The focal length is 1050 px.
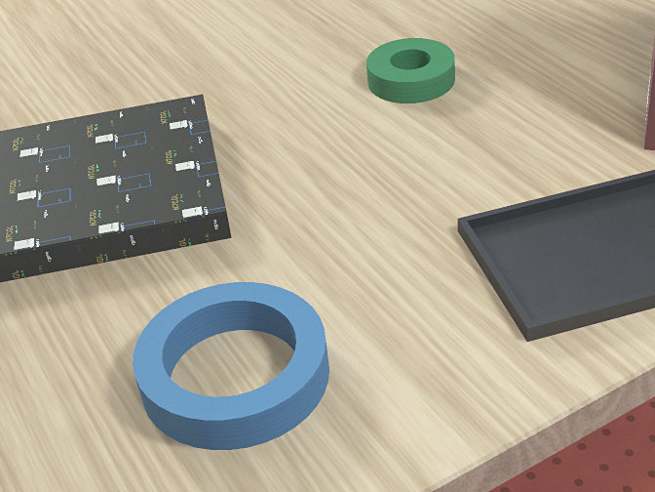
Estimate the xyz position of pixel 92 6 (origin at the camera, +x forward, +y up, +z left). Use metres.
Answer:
(1.001, 0.229, 0.225)

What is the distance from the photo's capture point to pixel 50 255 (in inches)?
26.93

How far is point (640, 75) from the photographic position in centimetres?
81.5

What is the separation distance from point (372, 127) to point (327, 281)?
17.6cm

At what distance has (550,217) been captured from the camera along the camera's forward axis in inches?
27.01

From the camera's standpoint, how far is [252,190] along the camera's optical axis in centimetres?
74.4

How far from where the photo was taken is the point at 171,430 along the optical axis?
1.859 feet

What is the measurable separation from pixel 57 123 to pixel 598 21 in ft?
1.483

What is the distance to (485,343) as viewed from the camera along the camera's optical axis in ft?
1.992

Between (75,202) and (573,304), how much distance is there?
0.336 m

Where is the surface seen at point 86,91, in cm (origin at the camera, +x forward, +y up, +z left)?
(87.6, 12.9, 20.2)

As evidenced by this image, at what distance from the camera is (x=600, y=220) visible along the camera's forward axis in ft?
2.228

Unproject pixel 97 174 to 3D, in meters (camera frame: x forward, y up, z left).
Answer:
(0.738, 0.050, 0.162)

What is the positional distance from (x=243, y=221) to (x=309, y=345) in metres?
0.159

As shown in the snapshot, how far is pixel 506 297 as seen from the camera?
62.2 cm

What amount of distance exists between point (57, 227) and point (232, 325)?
0.489ft

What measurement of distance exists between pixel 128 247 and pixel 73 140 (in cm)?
12.9

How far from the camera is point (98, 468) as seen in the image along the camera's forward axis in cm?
56.0
